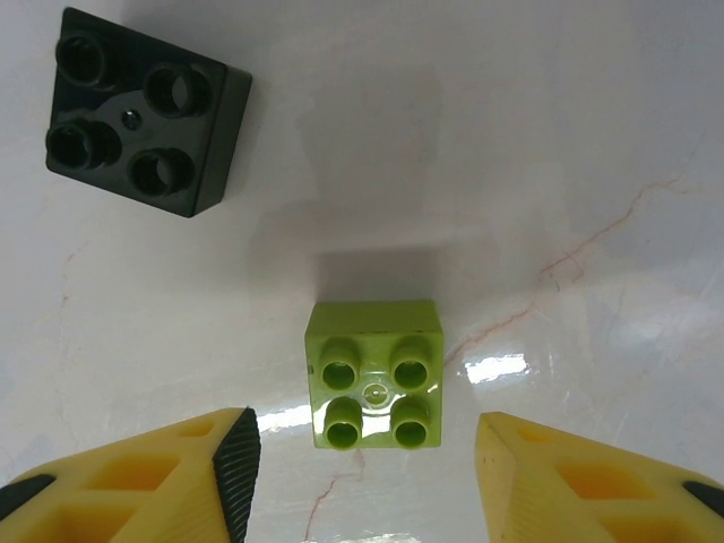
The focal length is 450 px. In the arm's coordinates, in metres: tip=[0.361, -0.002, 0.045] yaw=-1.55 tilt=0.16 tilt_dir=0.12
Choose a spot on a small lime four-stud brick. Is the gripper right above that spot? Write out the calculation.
Small lime four-stud brick: pixel (373, 378)
Spot straight below the gripper: (366, 401)
Gap right in the image: about 0.001 m
Gap up in the image: about 0.007 m
Image right, in the arm's axes = (cos(yaw), sin(yaw)) = (cos(-1.55), sin(-1.55)) = (0.021, -1.000)
Image up, in the arm's axes = (-sin(yaw), cos(yaw)) = (1.000, 0.021)
Move = gap right * image right + gap up * image up = 0.001 * (0.021, -1.000) + 0.007 * (1.000, 0.021) = (0.007, -0.001) m
Target = tip + move = (0.361, -0.002) + (0.007, -0.001) = (0.368, -0.003) m
Distance to move = sqrt(0.007^2 + (-0.001)^2) = 0.007 m
Lined up (within 0.02 m)? 0.007 < 0.02, so yes
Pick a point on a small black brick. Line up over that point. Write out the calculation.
Small black brick: pixel (143, 112)
Spot straight below the gripper: (366, 401)
Gap right in the image: about -0.044 m
Gap up in the image: about 0.064 m
Image right, in the arm's axes = (cos(yaw), sin(yaw)) = (cos(-1.55), sin(-1.55)) = (0.021, -1.000)
Image up, in the arm's axes = (-sin(yaw), cos(yaw)) = (1.000, 0.021)
Move = gap right * image right + gap up * image up = -0.044 * (0.021, -1.000) + 0.064 * (1.000, 0.021) = (0.063, 0.045) m
Target = tip + move = (0.361, -0.002) + (0.063, 0.045) = (0.424, 0.043) m
Distance to move = sqrt(0.063^2 + 0.045^2) = 0.077 m
Lined up to begin with (within 0.02 m)? 0.077 >= 0.02, so no
